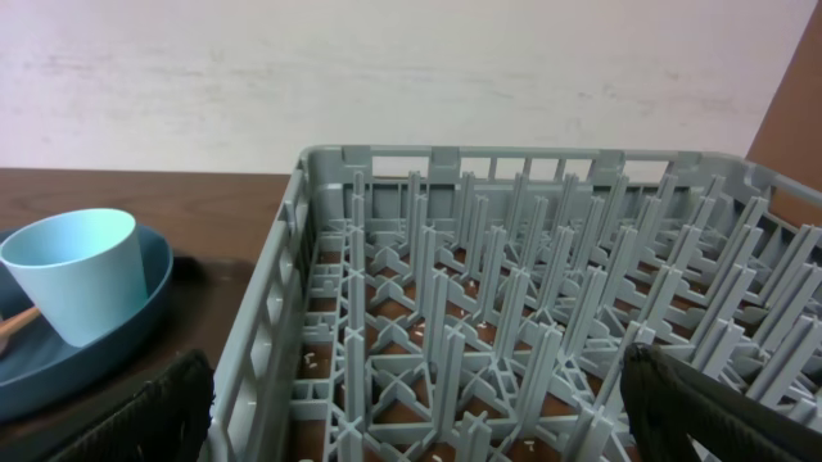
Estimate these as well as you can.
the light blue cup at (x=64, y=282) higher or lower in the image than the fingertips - Higher.
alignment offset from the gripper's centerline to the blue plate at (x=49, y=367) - Left 205 mm, down 99 mm.
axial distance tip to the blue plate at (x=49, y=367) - 109 mm.
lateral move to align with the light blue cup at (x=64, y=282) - Left 219 mm.
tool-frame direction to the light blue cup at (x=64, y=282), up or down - Down.
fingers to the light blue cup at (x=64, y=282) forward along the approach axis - 152 mm.
